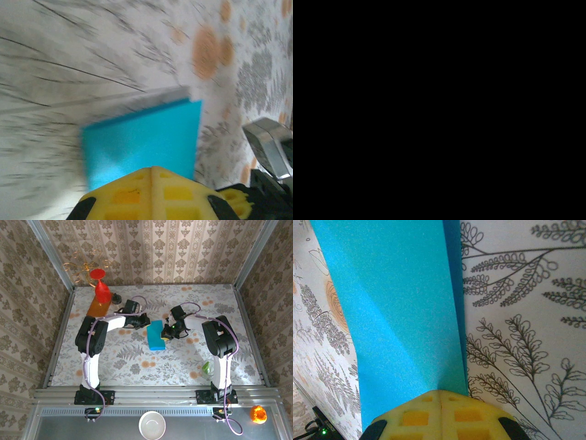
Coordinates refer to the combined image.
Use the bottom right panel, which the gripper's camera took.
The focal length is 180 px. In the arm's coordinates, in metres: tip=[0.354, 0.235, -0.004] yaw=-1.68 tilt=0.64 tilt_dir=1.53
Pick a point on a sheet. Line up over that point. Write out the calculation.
Sheet: at (393, 302)
Going straight down, the gripper lands at: (442, 398)
Gap right in the image ≈ -0.026 m
Gap up in the image ≈ 0.047 m
Image right, in the arm's axes = (cos(yaw), sin(yaw)) = (cos(-1.68), sin(-1.68)) = (-0.109, -0.994)
Image up, in the arm's axes = (-sin(yaw), cos(yaw)) = (0.994, -0.109)
Move = gap right × image right + gap up × image up = -0.026 × (-0.109, -0.994) + 0.047 × (0.994, -0.109) = (0.050, 0.021) m
Goal = tip + move = (0.354, 0.235) + (0.050, 0.021) = (0.404, 0.256) m
Distance to move = √(0.050² + 0.021²) = 0.054 m
Lined up before the move (within 0.02 m)? 0.054 ≥ 0.02, so no
